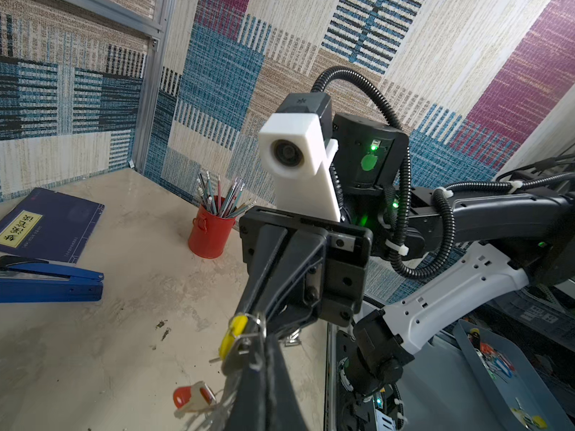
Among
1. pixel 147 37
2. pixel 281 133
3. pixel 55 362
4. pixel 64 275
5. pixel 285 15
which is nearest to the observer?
pixel 281 133

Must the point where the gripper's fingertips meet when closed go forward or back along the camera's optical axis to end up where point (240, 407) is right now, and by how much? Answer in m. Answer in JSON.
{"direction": "back", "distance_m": 0.031}

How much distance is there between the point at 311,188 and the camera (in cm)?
16.9

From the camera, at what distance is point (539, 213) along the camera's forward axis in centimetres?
32.8

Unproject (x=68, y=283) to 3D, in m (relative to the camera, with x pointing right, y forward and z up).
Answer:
(-0.338, 0.342, -0.099)

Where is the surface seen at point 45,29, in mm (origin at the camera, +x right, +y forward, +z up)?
(-447, 390, 321)

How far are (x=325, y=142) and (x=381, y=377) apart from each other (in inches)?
16.67

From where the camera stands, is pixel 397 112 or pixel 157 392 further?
pixel 397 112

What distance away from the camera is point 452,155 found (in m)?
0.617

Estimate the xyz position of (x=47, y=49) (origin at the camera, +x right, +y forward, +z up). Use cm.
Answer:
(-46.1, 40.7, 29.8)

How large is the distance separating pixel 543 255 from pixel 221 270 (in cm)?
54.0

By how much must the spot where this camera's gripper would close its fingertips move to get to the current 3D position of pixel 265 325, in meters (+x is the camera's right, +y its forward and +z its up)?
(-0.002, 0.036, -0.007)

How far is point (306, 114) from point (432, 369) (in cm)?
73.3

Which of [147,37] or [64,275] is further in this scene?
[147,37]

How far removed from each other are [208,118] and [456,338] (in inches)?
37.44

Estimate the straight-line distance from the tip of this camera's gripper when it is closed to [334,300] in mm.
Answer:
101

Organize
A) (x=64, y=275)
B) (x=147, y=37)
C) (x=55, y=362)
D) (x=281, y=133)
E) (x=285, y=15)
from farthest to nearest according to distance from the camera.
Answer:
(x=147, y=37)
(x=285, y=15)
(x=64, y=275)
(x=55, y=362)
(x=281, y=133)

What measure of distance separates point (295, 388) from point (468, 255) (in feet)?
1.429

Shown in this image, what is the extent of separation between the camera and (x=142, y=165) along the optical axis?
0.772 meters

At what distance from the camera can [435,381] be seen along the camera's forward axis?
0.614 meters

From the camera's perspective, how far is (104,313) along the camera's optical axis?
0.365 meters

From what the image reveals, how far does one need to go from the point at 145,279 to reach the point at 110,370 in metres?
0.161

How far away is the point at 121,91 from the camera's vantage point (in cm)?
60.3

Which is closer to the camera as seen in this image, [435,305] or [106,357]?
[106,357]

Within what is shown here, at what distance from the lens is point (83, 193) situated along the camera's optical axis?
540mm

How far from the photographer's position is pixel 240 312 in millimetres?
135

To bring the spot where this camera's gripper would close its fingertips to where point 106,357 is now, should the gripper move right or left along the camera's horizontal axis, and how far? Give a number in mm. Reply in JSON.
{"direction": "left", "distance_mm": 247}
